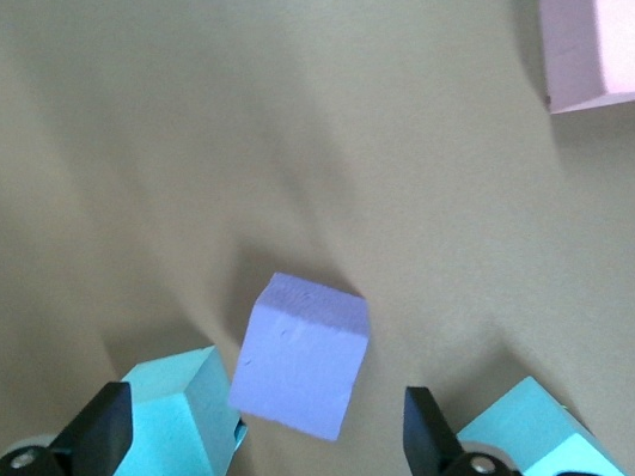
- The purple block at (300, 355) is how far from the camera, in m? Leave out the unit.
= 0.229
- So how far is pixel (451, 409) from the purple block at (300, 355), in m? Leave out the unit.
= 0.120
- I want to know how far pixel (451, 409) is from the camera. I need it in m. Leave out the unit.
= 0.290
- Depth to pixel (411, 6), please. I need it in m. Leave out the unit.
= 0.253
